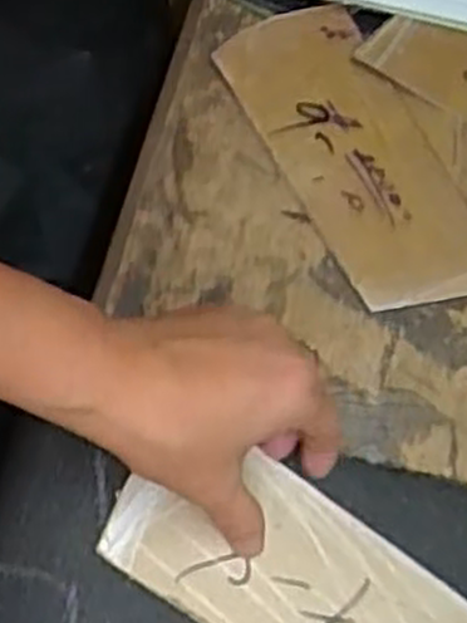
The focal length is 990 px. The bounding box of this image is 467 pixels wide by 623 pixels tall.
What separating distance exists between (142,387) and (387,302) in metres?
0.155

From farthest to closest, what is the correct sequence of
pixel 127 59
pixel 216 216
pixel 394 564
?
pixel 127 59, pixel 216 216, pixel 394 564

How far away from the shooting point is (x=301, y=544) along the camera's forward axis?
1.364ft

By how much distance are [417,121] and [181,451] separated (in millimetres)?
224

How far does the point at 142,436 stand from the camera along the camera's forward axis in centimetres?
34.3

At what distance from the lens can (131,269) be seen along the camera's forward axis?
0.450m

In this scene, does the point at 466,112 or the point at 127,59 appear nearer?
the point at 466,112

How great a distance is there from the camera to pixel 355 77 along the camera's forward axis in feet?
1.601

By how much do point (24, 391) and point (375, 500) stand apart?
169 mm

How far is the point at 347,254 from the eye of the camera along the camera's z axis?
460mm

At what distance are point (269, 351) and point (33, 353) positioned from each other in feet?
0.287

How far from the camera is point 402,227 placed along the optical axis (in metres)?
0.466

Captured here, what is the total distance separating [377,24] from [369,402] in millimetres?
193

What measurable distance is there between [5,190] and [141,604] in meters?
0.328

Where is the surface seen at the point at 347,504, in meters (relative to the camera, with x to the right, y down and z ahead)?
(0.047, 0.080, 0.424)

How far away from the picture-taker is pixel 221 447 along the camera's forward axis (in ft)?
1.156

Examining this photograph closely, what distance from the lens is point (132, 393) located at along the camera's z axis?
1.115 feet

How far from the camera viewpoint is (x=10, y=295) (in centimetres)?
33.3

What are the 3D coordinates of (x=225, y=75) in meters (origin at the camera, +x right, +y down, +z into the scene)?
(-0.004, -0.117, 0.485)

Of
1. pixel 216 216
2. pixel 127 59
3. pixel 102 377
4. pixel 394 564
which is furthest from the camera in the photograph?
pixel 127 59

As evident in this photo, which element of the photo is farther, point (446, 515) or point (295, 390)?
point (446, 515)

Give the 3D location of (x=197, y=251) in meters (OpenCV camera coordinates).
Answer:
(-0.017, -0.028, 0.460)

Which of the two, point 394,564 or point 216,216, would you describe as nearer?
point 394,564
